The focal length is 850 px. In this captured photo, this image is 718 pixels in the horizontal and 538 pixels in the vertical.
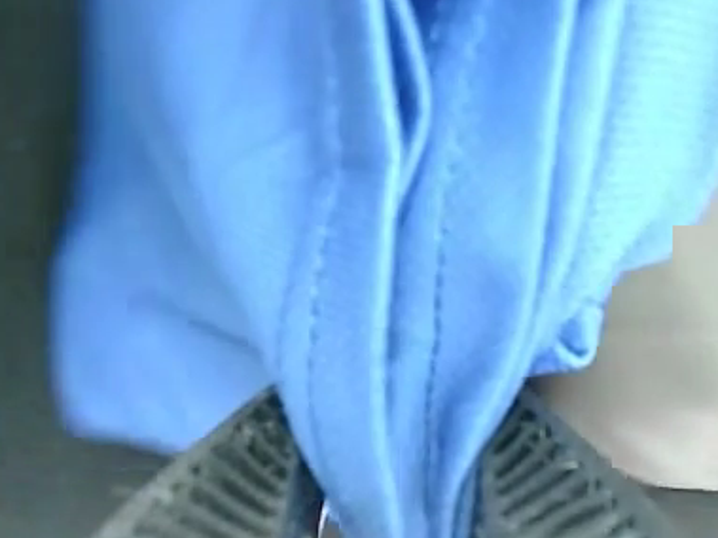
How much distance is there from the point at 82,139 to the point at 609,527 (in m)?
0.19

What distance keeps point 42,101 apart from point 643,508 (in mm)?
206

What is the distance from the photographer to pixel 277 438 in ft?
0.36

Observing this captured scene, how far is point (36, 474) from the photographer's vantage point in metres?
0.25

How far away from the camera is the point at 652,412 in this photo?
22.4 cm

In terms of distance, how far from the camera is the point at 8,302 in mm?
251

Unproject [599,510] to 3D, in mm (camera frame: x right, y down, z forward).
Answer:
(27, 27, 94)

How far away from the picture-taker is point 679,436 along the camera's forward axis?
0.22 meters

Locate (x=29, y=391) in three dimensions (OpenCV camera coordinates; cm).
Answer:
(-9.1, 3.4, 25.2)

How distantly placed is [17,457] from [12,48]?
11.3 cm

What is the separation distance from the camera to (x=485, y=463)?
0.10m

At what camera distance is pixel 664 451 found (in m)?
0.23

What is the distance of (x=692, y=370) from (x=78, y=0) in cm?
19.3

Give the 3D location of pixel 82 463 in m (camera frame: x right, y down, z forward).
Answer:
(-0.077, 0.055, 0.253)

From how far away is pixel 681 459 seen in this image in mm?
226

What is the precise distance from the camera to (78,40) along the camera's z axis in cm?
24.4

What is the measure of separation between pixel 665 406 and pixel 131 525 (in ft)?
0.54

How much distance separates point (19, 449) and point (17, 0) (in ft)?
0.41
